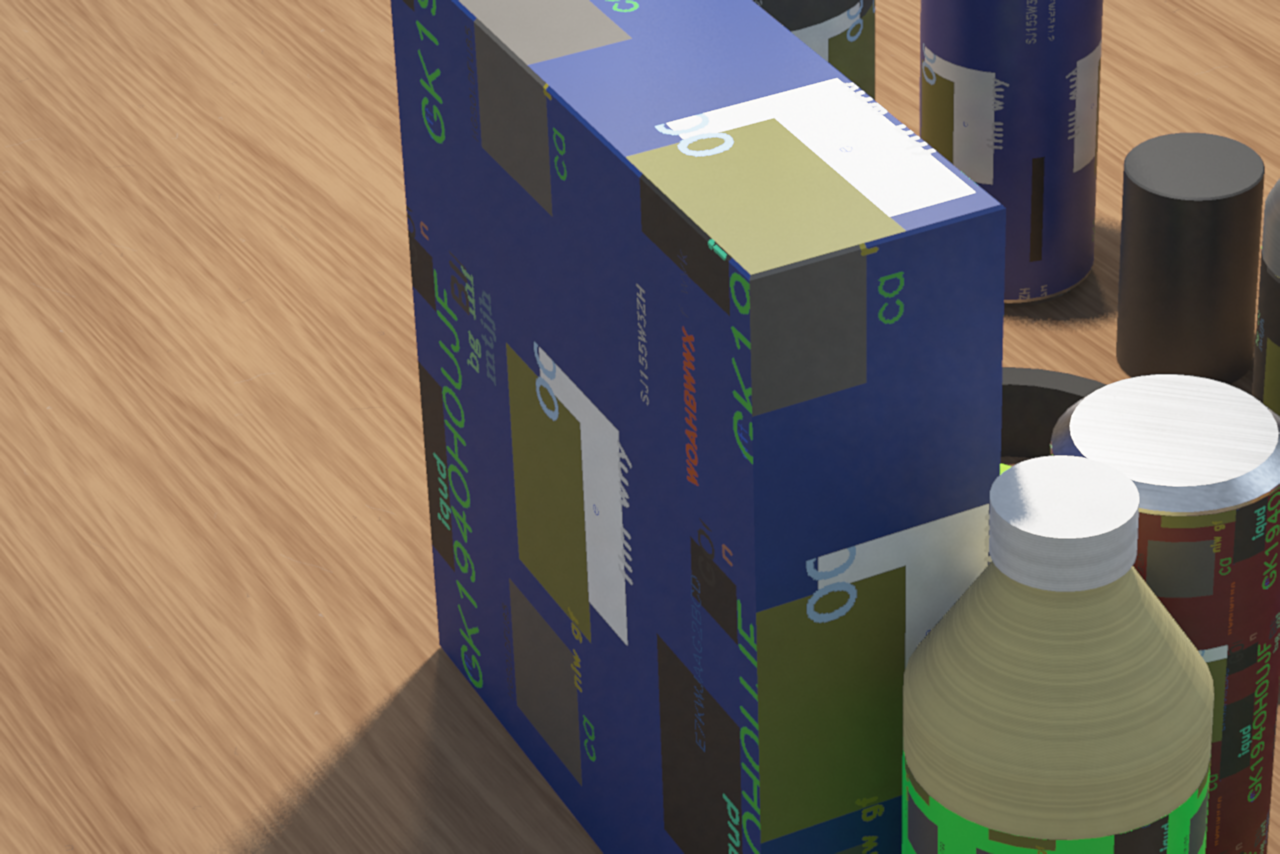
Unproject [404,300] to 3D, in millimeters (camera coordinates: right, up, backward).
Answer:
(-72, 38, -1141)

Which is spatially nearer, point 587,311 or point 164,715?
point 587,311

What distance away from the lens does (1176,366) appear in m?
1.077

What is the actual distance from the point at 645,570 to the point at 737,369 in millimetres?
91

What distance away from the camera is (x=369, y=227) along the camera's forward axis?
1.180 metres

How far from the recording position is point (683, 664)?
32.63 inches

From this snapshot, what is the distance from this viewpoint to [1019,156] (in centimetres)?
109.3

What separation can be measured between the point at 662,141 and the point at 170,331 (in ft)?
1.225

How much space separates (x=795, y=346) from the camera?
753 mm

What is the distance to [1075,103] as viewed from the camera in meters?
1.091

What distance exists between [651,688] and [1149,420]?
12.8 cm

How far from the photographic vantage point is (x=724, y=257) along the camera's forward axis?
0.748m

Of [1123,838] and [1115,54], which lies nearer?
[1123,838]

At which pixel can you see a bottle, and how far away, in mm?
(1057,688), 758 mm

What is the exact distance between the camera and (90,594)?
1014 mm

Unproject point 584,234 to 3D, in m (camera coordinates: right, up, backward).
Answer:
(-0.012, 0.042, -0.814)

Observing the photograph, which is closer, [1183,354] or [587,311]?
[587,311]

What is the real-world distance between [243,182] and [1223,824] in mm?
474
